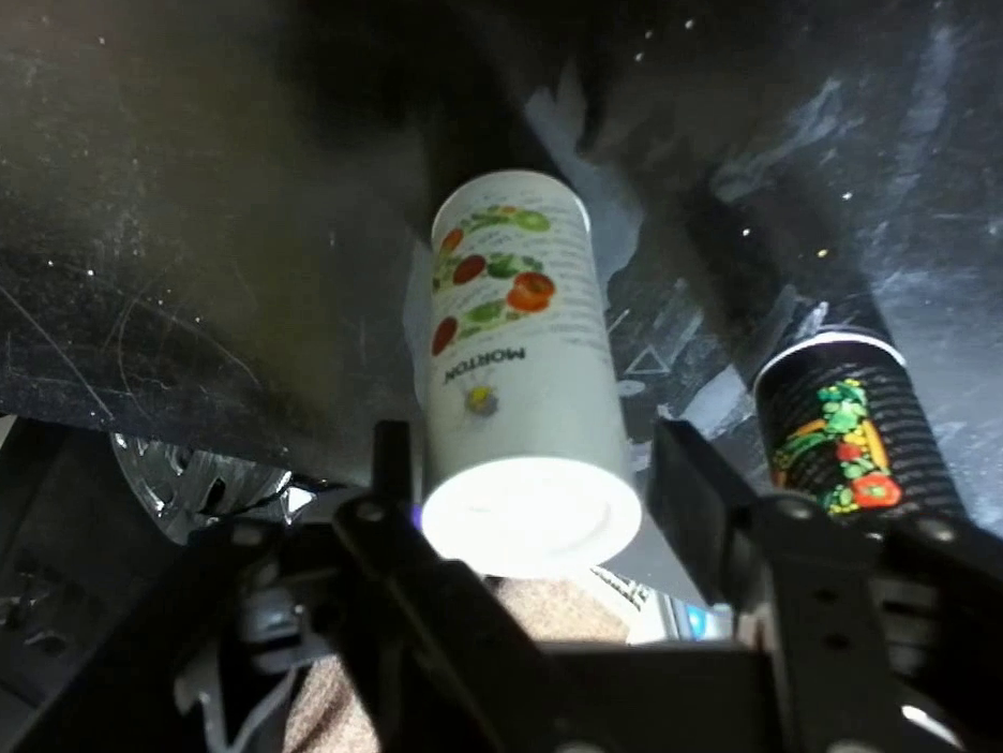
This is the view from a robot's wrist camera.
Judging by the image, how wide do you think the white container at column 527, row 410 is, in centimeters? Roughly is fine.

I'd say 4 cm.

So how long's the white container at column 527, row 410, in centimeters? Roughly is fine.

9 cm, roughly.

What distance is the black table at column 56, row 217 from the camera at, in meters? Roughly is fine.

0.21 m or so.

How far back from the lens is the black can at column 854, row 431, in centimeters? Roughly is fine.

That's 20 cm.

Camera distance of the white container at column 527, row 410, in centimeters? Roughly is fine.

Depth: 15 cm.

